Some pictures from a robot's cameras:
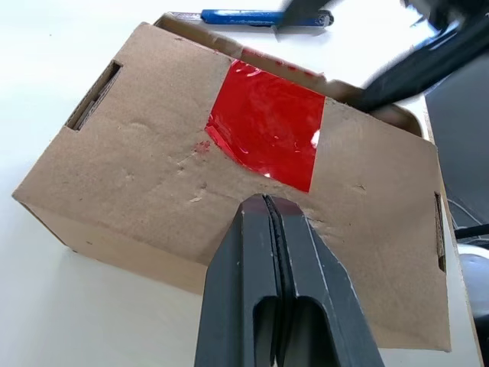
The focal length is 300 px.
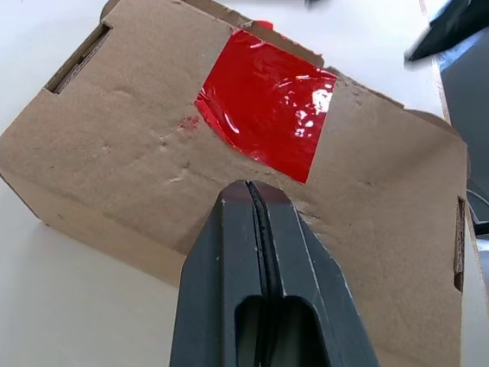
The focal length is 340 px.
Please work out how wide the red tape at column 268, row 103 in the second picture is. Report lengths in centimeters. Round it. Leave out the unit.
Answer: 5
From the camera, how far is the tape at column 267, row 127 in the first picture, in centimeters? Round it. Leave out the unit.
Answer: 12
